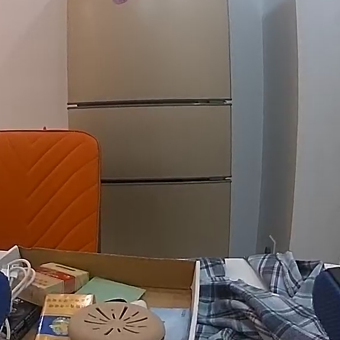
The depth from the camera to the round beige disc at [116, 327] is 11.0 inches.
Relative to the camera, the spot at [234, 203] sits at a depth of 67.5 inches.
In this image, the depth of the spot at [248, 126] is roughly 65.3 inches.
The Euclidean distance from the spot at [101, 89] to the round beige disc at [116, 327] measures 36.5 inches.
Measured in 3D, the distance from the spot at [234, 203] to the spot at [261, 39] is 31.1 inches.
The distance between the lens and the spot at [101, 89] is 43.5 inches.
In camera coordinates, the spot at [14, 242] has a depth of 29.6 inches.
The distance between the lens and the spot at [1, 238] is 29.8 inches.
